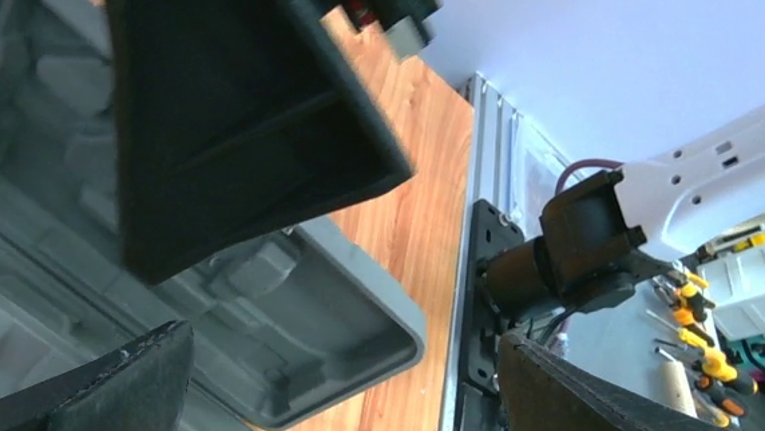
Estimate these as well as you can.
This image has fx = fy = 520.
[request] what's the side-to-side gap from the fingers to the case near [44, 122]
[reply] Left by 11.9 centimeters
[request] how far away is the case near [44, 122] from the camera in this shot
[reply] 20.3 centimeters
